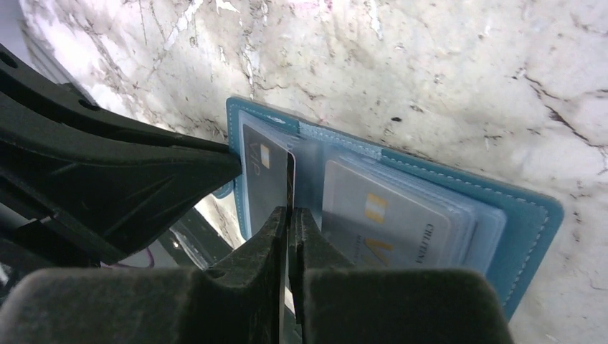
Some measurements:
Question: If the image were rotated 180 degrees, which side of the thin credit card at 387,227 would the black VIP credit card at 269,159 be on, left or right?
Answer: right

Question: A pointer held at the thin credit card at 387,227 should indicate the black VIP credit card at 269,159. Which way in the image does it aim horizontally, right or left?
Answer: left

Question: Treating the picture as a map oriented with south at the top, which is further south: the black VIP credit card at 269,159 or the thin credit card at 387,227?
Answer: the black VIP credit card

